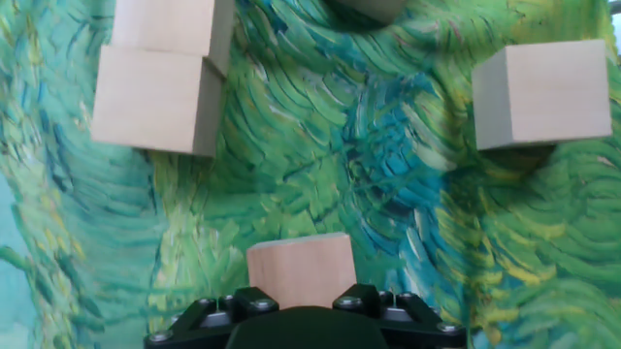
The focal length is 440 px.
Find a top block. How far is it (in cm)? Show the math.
Location: (181, 27)
Endpoints: (113, 23), (231, 38)
Apparent span = √((231 − 113)² + (38 − 23)²) = 119 px
Physical span ≈ 7.3 cm
Distance = focal length × physical span ÷ apparent span = 440 × 7.3 ÷ 119 = 27.0 cm
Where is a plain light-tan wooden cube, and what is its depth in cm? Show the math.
Location: (539, 83)
Endpoints: (537, 43), (544, 144)
Apparent span = √((544 − 537)² + (144 − 43)²) = 101 px
Physical span ≈ 6.1 cm
Distance = focal length × physical span ÷ apparent span = 440 × 6.1 ÷ 101 = 26.6 cm
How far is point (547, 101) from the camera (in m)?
0.264
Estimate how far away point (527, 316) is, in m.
0.318
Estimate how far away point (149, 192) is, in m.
0.315
